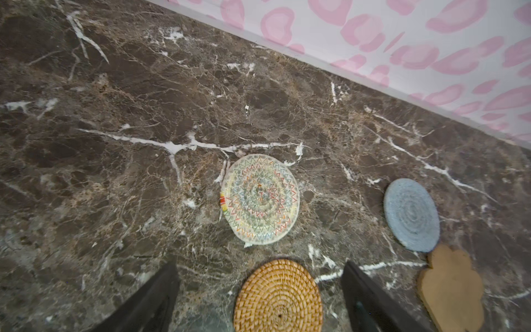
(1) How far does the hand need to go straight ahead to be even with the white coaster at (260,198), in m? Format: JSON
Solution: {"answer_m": 0.133}
